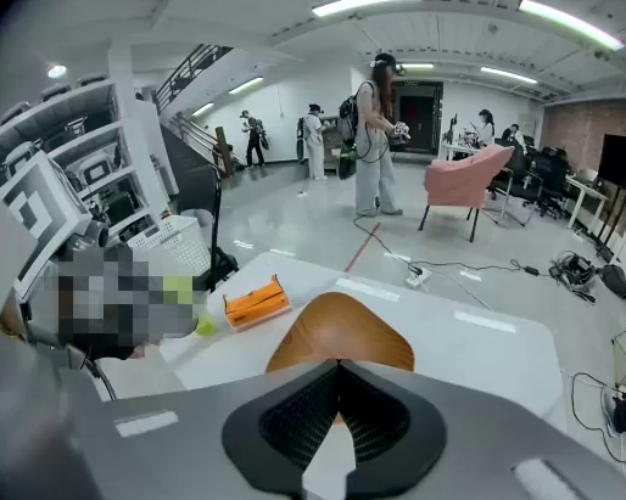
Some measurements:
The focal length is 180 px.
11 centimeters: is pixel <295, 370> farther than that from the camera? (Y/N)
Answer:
N
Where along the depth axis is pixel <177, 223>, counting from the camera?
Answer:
~81.7 centimeters
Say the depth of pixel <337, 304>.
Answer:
~36.1 centimeters
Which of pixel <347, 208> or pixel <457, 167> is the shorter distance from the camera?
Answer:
pixel <457, 167>
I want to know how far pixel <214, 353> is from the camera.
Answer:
~38.7 centimeters
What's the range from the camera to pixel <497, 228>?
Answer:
~140.9 centimeters
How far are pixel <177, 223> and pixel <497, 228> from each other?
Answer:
~269.7 centimeters
